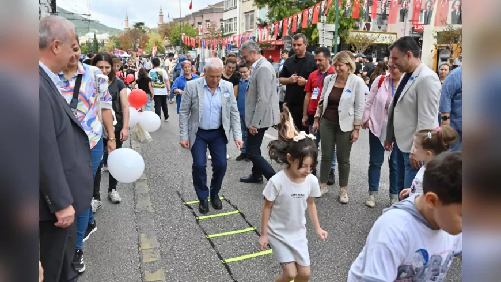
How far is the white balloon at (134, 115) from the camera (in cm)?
635.2
